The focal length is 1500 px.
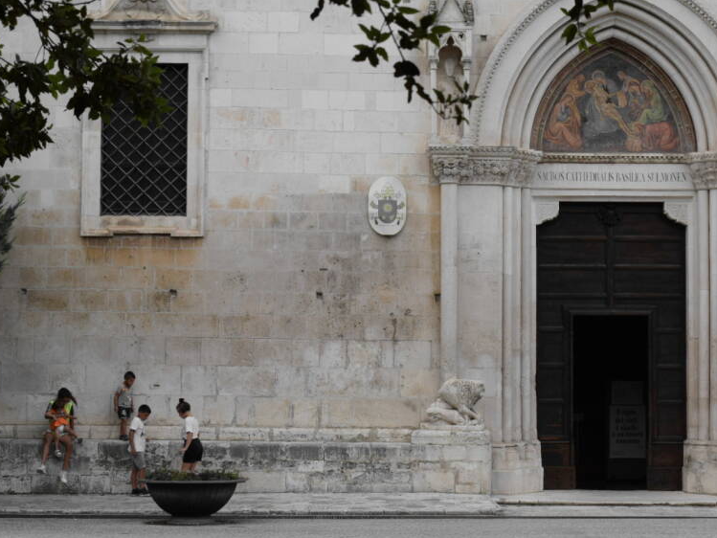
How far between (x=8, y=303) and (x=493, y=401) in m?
7.05

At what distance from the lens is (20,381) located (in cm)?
2145

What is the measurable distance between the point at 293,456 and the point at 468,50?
6.19 meters

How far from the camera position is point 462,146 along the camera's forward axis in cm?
2121

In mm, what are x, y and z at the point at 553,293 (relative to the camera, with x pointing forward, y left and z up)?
(22194, -2894, -362)

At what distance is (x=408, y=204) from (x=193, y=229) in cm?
309

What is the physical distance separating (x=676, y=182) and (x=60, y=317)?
9.18 metres

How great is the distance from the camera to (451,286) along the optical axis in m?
21.2

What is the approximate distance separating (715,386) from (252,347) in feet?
22.0

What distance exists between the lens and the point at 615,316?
22.5 metres

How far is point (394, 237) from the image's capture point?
848 inches

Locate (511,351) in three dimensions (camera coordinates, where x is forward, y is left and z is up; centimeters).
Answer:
(2156, -220, -119)

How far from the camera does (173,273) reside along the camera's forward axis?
2154 cm

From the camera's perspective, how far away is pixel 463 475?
20665 mm

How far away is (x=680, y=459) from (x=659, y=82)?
220 inches

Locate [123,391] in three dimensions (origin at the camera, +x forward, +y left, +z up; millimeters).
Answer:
(21155, 3284, -1710)

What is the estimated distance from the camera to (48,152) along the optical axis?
2169 centimetres

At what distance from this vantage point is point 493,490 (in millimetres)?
21216
